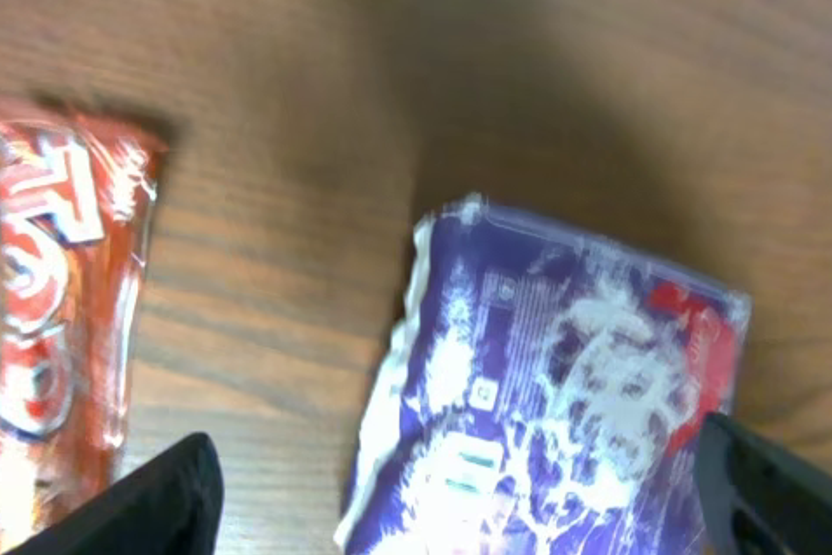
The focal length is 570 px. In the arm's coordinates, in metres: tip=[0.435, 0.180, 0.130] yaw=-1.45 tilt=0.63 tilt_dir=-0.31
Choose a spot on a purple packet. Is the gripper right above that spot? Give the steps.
Purple packet: at (562, 358)
Spot straight below the gripper: (342, 400)
Error right in the picture ≈ 0.063 m
Error up in the picture ≈ 0.018 m
Picture right, in the arm's axes = (cos(yaw), sin(yaw)) = (cos(-1.45), sin(-1.45)) = (0.121, -0.993)
Picture up, in the arm's axes = (-sin(yaw), cos(yaw)) = (0.993, 0.121)
Move = error right × picture right + error up × picture up = 0.063 × (0.121, -0.993) + 0.018 × (0.993, 0.121) = (0.025, -0.060) m
Target = tip + move = (0.435, 0.180) + (0.025, -0.060) = (0.460, 0.120) m
Distance to move = √(0.025² + (-0.060)²) = 0.065 m
Lined up (within 0.02 m)? 0.065 ≥ 0.02, so no
